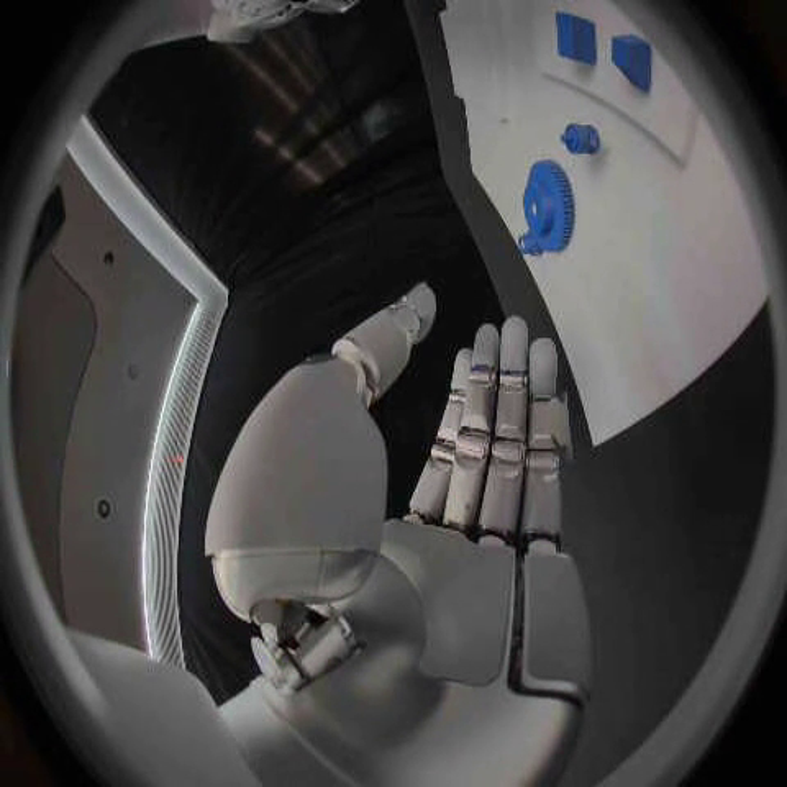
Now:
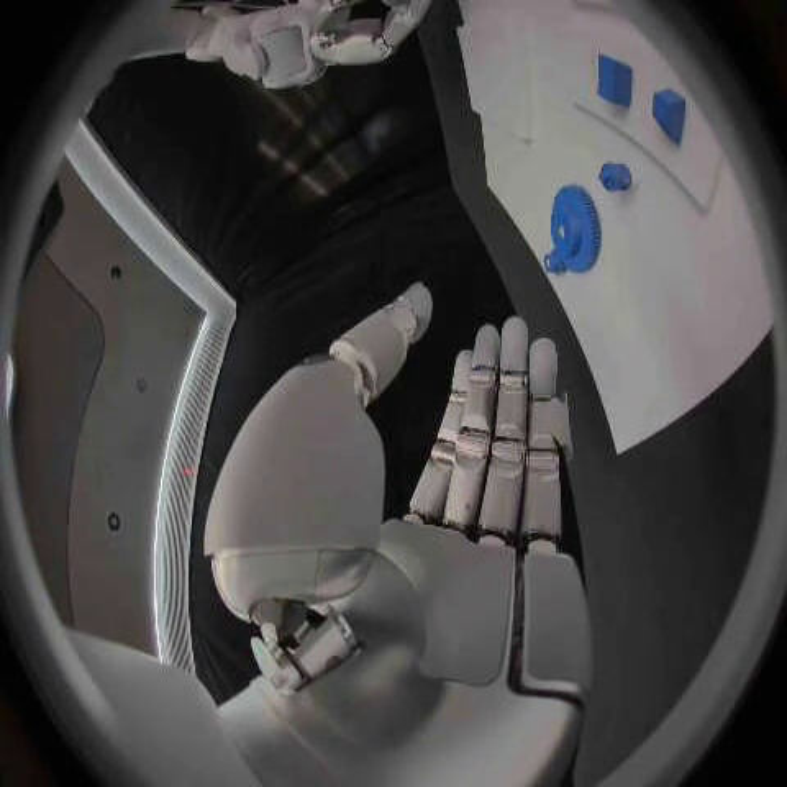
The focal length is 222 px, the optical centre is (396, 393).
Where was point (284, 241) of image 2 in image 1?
[277, 230]
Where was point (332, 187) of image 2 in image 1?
[327, 174]
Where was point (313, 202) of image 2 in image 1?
[308, 189]
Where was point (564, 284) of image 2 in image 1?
[539, 267]
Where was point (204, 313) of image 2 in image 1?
[195, 301]
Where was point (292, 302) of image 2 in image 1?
[283, 290]
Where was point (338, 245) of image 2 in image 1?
[330, 234]
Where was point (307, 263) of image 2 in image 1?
[299, 251]
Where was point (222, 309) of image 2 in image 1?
[214, 296]
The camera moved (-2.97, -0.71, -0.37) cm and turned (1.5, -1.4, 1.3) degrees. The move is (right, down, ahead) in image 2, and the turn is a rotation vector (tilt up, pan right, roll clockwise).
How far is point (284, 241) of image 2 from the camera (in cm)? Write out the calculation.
Match in image 1: (277, 230)
Lens distortion: too large to triangulate
Estimated depth ≈ 122.4 cm
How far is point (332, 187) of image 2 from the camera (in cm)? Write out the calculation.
Match in image 1: (327, 174)
Lens distortion: too large to triangulate
Estimated depth ≈ 101.8 cm
